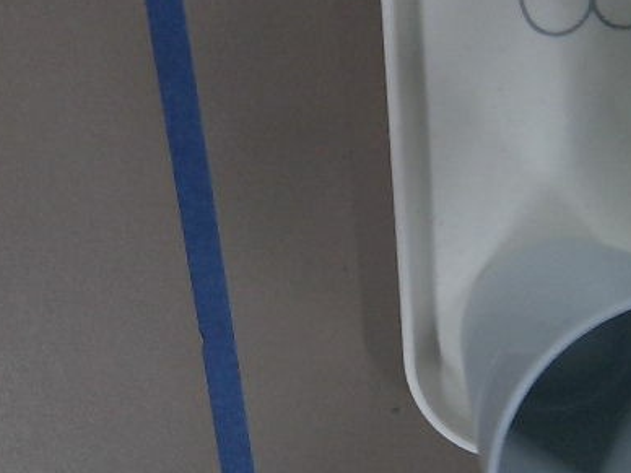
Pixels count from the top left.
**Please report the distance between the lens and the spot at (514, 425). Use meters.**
0.219

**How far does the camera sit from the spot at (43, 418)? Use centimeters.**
22.9

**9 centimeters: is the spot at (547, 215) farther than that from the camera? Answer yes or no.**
Yes.

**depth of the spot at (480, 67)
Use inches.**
8.0

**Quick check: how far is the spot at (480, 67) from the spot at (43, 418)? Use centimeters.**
16.2

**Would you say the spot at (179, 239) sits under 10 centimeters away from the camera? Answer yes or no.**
No.

